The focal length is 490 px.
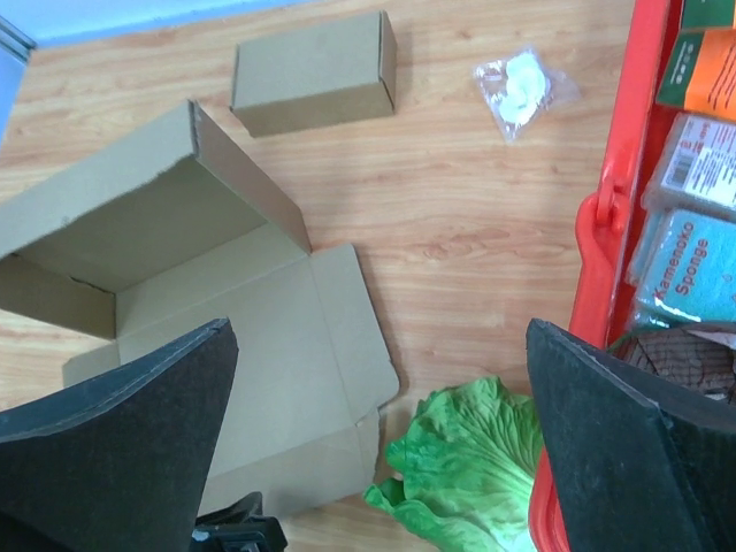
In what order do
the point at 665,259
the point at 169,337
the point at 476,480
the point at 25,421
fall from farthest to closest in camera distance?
1. the point at 169,337
2. the point at 476,480
3. the point at 665,259
4. the point at 25,421

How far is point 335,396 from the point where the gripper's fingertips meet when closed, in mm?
340

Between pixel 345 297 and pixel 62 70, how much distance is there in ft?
2.036

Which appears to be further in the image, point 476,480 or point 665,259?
point 476,480

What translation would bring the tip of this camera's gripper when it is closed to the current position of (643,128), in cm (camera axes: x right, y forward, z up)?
(12.7, 6.9, 8.4)

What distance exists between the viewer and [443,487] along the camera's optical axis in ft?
1.080

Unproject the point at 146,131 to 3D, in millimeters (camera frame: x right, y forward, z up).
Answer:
(-174, 392, 114)

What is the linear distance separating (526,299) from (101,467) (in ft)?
1.330

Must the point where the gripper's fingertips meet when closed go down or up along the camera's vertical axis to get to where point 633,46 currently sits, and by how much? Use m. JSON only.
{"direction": "up", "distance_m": 0.128}

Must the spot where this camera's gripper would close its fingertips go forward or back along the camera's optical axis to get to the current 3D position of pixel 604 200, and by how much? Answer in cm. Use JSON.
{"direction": "forward", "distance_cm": 5.3}

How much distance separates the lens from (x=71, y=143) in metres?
0.706

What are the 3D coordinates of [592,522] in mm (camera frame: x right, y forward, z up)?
(47, 102, -52)

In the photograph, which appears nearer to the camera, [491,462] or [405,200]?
[491,462]

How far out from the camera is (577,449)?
10.8 cm

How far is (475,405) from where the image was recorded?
0.361m

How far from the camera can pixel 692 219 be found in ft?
1.002

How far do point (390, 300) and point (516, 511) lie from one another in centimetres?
22.2

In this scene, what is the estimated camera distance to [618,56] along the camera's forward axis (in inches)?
18.78

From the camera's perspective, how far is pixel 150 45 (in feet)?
2.340

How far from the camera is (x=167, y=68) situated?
68.7cm

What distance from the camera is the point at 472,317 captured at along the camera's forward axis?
17.82 inches

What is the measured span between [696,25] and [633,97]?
0.169 metres

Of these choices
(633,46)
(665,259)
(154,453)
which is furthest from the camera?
(665,259)

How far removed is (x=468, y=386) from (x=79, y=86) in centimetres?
72.3

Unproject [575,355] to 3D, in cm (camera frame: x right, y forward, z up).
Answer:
(4.7, 11.0, -1.8)

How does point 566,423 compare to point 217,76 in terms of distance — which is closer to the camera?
point 566,423

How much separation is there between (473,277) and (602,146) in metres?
0.174
